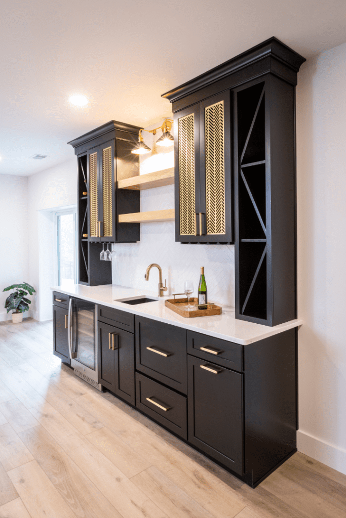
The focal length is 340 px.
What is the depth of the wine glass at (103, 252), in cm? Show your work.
Edges: (103, 242), (103, 260)
Real size ≈ 19.8 cm
Apparent size = 260 - 242 = 18 px
Depth = focal length × real size / apparent size = 340 × 19.8 / 18 = 374.0 cm
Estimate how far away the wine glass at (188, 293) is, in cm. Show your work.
Edges: (188, 280), (188, 308)
Real size ≈ 22.3 cm
Apparent size = 308 - 280 = 28 px
Depth = focal length × real size / apparent size = 340 × 22.3 / 28 = 270.8 cm
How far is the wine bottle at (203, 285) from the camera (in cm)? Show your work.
Edges: (202, 266), (202, 304)
Real size ≈ 29.4 cm
Apparent size = 304 - 266 = 38 px
Depth = focal length × real size / apparent size = 340 × 29.4 / 38 = 263.1 cm
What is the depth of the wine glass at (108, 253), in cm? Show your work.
Edges: (107, 243), (107, 260)
Real size ≈ 19.6 cm
Apparent size = 260 - 243 = 17 px
Depth = focal length × real size / apparent size = 340 × 19.6 / 17 = 392.0 cm
